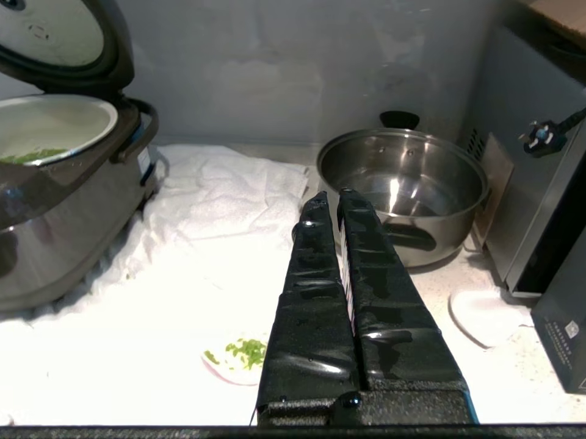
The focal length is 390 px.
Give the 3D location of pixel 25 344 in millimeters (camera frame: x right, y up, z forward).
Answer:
(-306, -143, 452)

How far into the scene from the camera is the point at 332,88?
2.351 ft

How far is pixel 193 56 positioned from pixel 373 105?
339 millimetres

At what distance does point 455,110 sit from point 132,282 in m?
0.628

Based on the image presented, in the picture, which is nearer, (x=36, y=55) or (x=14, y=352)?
(x=14, y=352)

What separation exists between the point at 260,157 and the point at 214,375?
44.7 cm

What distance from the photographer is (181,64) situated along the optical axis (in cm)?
71.2

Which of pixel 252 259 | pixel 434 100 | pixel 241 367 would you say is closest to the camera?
pixel 241 367

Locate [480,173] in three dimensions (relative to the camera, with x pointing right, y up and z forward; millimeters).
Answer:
(282, 69, 577)

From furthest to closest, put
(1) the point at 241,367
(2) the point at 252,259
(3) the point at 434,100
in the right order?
(3) the point at 434,100, (2) the point at 252,259, (1) the point at 241,367

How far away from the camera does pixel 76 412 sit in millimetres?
397

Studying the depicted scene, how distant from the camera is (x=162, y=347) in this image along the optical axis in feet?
1.490

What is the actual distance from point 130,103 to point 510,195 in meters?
0.577

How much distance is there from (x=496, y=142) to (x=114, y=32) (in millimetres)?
554

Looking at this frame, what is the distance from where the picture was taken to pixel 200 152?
76.2cm

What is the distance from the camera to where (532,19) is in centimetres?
59.2

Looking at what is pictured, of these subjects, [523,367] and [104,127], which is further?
[104,127]

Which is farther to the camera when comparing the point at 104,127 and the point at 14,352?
the point at 104,127

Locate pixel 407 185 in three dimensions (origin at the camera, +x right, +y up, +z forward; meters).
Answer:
(0.197, 0.059, 0.668)

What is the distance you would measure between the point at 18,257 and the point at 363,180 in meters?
0.496

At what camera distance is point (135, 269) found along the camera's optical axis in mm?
538

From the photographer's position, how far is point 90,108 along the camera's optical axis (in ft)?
1.988

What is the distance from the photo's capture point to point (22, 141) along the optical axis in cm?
61.6
